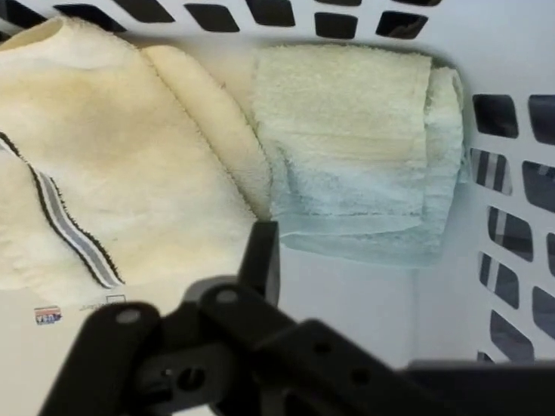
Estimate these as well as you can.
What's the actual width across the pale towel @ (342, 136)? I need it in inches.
about 4.7 inches
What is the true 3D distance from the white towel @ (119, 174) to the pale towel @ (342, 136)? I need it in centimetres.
about 12.8 centimetres
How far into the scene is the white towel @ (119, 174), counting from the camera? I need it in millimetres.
about 310 millimetres
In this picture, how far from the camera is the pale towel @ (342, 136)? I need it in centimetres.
about 32.8 centimetres
